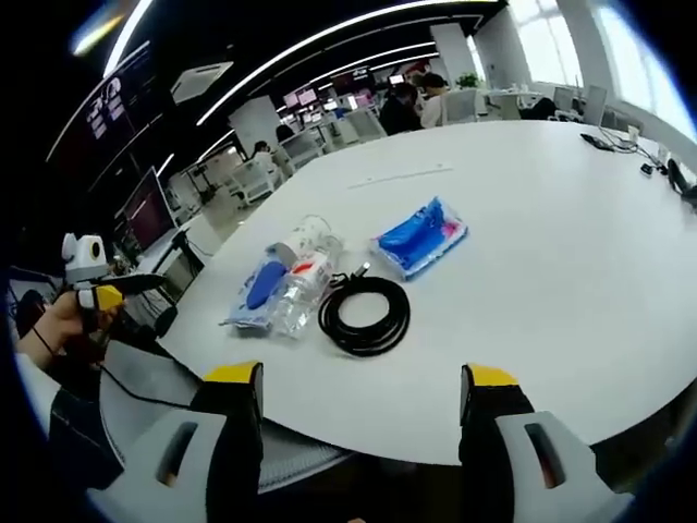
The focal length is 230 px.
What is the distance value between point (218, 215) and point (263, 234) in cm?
466.8

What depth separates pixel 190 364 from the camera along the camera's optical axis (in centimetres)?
31.6

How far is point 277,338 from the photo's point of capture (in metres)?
0.299

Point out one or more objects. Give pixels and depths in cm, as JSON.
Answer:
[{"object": "coil", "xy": [365, 314], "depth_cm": 27.8}]

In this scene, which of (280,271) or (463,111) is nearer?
(280,271)

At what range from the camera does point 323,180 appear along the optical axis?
0.780 metres

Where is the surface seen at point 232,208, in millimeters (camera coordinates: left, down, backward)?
(2711, -1227, -4299)

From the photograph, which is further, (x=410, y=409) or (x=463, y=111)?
(x=463, y=111)

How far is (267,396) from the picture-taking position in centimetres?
23.0

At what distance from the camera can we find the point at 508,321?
19.8cm

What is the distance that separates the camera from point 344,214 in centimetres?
50.4

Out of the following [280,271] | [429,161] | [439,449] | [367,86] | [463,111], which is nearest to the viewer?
[439,449]

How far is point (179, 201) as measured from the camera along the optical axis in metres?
3.892

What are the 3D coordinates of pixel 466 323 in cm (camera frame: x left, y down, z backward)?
(-11.4, 6.1, -21.9)

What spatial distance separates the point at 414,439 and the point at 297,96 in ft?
13.223

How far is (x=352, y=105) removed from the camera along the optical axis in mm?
2892

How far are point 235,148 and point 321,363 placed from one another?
5811 millimetres

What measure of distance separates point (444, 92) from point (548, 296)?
2103 millimetres
